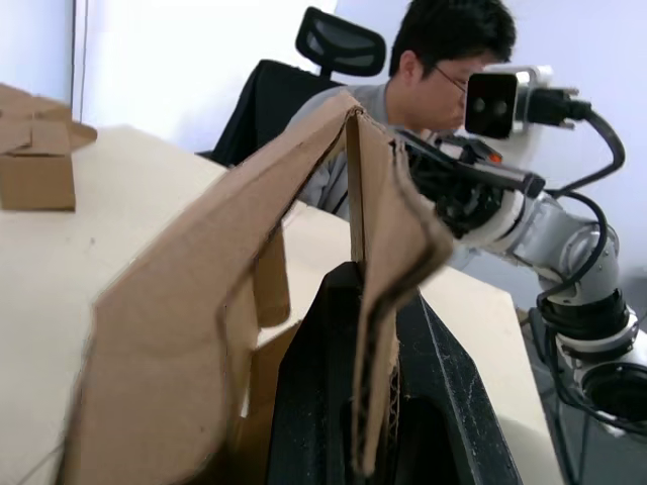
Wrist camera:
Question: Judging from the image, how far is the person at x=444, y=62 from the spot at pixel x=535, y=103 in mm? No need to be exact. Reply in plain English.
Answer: Looks like 591 mm.

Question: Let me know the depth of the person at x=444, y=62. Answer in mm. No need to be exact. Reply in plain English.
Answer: 759 mm.

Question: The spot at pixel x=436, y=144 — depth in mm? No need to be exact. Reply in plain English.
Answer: Depth: 267 mm.

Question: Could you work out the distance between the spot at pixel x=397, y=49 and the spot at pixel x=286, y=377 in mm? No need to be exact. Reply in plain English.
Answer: Straight line: 873 mm.

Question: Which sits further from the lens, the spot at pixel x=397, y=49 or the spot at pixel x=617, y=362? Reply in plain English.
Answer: That's the spot at pixel x=397, y=49.

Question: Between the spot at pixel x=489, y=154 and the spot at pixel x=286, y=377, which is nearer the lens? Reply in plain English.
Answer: It looks like the spot at pixel x=286, y=377 is nearer.

